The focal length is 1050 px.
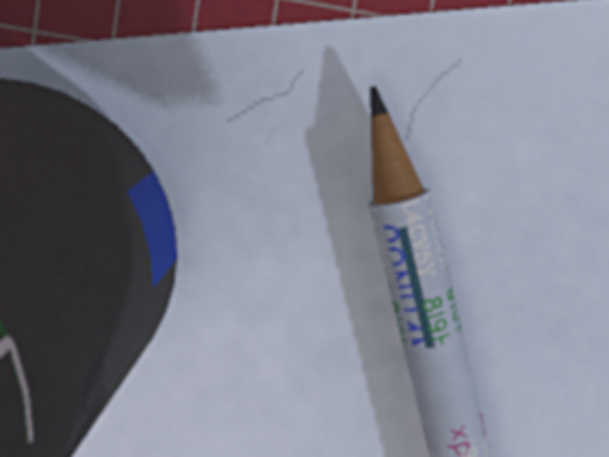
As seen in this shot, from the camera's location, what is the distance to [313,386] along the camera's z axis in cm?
17.7

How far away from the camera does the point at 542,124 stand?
0.164 metres

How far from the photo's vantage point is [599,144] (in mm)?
164

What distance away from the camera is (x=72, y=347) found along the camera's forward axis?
11.6 centimetres

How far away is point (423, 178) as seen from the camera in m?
0.168

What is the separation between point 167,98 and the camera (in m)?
0.168

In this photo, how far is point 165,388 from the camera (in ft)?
0.589
